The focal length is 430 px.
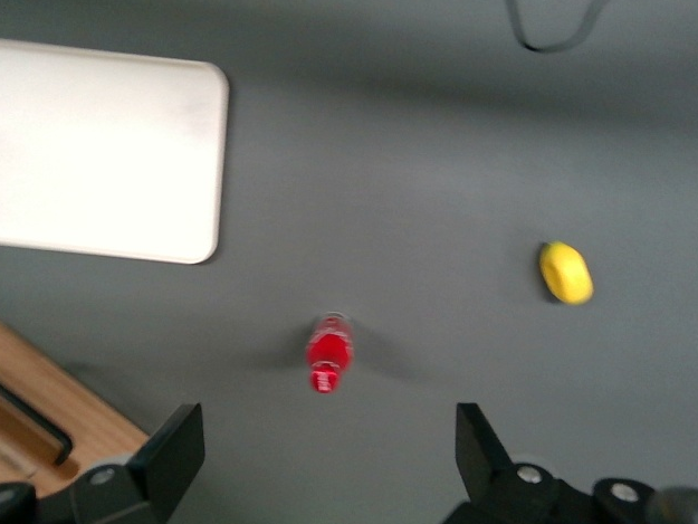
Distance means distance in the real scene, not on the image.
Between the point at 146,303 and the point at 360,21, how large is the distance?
48.8cm

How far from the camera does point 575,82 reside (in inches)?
22.74

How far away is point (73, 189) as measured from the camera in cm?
59.5

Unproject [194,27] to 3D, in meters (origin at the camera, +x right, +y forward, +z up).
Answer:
(-0.204, 0.568, 0.312)

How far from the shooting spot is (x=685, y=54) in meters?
0.573

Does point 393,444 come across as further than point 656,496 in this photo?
Yes

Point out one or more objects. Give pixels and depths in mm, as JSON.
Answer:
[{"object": "cabinet", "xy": [46, 409], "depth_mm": 557}]

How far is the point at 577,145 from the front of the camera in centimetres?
58.8

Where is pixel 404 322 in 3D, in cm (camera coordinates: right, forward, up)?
(8.0, 61.9, -8.7)

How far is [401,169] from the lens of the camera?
0.592 m

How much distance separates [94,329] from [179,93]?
0.357 meters

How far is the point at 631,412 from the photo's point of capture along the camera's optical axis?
2.086ft

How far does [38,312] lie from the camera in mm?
619

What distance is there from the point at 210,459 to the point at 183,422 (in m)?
0.599

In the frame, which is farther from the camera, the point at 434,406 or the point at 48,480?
the point at 434,406

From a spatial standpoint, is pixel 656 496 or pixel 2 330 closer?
pixel 656 496

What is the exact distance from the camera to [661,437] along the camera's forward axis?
64.1 centimetres

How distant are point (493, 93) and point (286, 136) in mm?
286
